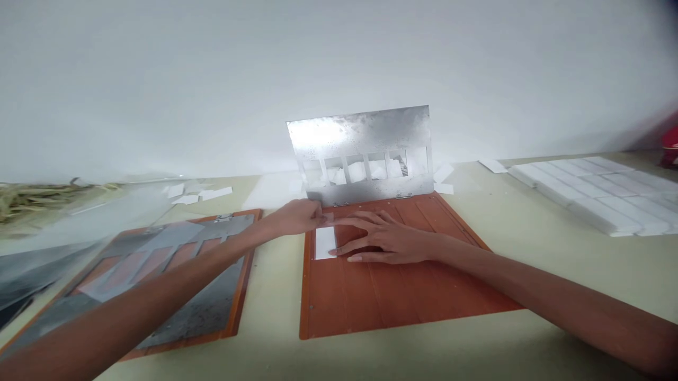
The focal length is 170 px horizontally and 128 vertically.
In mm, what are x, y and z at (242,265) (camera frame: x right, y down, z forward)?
(-178, 176, 286)

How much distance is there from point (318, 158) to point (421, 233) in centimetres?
26.6

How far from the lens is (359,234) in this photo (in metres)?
0.318

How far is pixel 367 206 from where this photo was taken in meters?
0.376

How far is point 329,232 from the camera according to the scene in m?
0.329

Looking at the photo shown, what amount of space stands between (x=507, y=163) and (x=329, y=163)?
1.691 feet

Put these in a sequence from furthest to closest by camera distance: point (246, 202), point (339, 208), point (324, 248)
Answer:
point (246, 202) → point (339, 208) → point (324, 248)

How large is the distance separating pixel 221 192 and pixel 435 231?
1.877 feet

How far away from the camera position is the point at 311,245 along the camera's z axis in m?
0.308

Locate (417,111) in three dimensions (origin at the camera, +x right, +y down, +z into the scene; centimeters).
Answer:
(14.2, -20.4, 33.1)

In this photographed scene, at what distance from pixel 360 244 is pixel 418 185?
0.722ft

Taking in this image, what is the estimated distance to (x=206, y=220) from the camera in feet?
1.245

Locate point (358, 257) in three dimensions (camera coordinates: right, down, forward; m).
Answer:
(0.020, 0.141, 0.258)

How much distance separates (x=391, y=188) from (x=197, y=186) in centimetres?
58.6

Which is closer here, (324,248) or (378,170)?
(324,248)

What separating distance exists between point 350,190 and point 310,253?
0.608 ft

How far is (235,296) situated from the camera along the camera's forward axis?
0.248m

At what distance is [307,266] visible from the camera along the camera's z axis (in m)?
0.276

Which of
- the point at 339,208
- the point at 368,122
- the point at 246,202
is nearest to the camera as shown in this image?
the point at 368,122

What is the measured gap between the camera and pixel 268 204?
41.1 cm

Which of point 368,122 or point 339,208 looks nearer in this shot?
point 368,122

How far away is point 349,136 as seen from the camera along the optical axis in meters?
0.338
